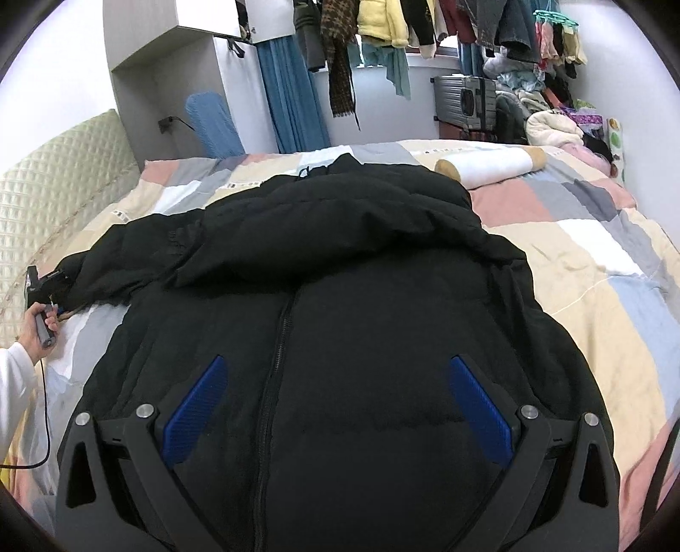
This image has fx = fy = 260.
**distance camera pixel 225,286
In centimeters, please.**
28.9

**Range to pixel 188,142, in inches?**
51.2

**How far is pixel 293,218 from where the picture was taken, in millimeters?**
252

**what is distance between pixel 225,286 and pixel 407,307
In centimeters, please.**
20.3

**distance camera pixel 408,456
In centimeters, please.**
13.0

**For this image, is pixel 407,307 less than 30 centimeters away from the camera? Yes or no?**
Yes.

